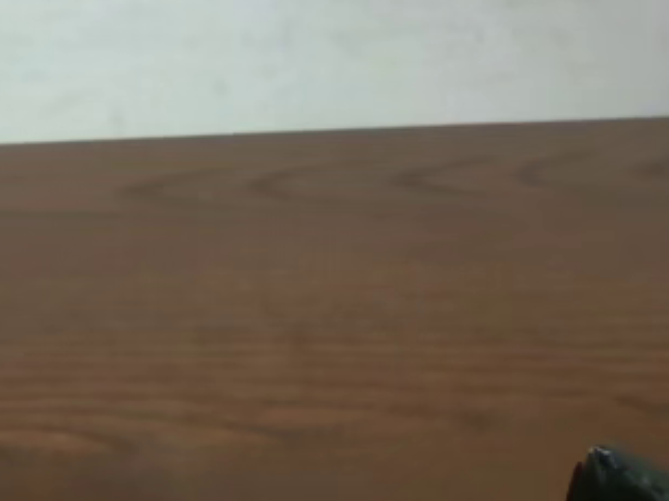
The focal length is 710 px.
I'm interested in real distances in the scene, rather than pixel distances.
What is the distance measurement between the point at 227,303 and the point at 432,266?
13.0 cm

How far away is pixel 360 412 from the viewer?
0.338m

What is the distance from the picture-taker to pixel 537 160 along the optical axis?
1.907 ft

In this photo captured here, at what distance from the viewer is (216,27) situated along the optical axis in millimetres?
535

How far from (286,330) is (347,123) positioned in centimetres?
26.5

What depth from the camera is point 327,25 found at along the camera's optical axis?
55.3 centimetres

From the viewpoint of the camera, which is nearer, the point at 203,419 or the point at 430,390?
the point at 203,419

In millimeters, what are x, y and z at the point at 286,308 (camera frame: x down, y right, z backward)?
(32, -28, -399)

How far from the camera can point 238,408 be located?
0.333 m

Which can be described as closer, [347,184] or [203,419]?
[203,419]

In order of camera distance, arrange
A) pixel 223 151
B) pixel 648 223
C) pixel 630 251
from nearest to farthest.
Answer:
pixel 630 251 < pixel 648 223 < pixel 223 151

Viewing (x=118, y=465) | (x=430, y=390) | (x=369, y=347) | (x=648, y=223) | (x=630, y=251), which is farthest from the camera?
(x=648, y=223)

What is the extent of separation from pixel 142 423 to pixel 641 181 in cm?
41.8

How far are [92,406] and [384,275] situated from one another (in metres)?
0.189

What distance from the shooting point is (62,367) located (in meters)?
0.345

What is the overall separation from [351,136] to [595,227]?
0.666ft

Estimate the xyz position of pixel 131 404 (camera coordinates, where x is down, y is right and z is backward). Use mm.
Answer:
(73, -97, -328)

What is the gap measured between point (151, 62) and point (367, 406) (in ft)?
1.095

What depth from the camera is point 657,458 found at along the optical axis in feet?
1.087

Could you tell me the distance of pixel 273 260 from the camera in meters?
0.437

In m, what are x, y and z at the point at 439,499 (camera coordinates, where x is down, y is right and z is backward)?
(0.103, 0.042, -0.301)

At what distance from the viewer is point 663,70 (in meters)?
0.636
